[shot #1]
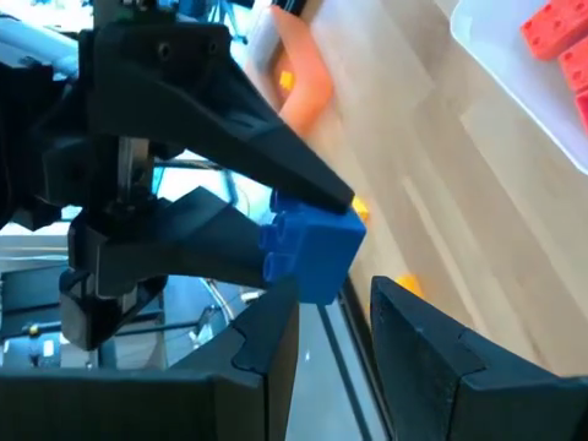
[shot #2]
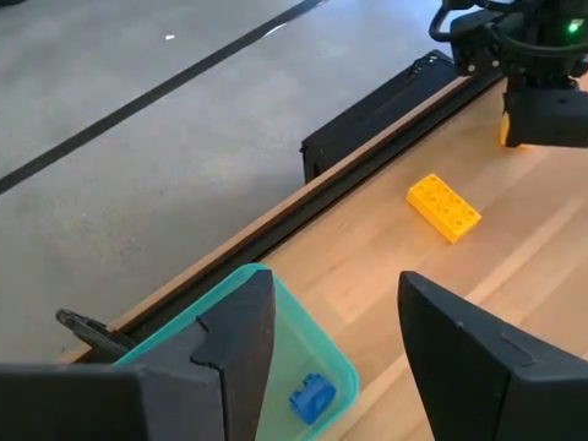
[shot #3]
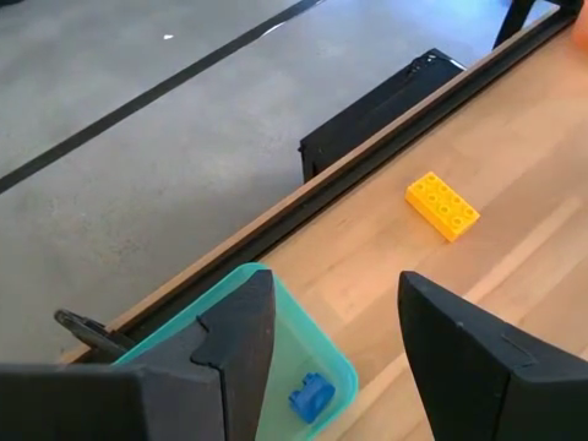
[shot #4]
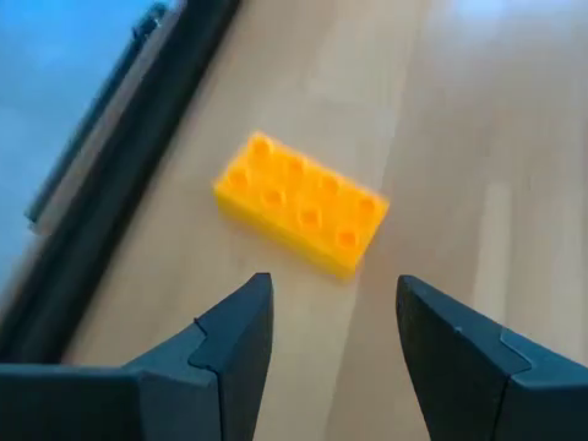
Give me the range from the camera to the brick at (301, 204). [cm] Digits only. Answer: 16.4
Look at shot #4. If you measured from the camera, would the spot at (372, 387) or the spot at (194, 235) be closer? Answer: spot at (372, 387)
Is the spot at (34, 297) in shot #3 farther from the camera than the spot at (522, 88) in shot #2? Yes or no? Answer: Yes.
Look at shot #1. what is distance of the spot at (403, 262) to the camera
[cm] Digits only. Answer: 46.2
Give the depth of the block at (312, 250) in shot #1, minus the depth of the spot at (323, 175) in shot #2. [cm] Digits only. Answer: -29.0
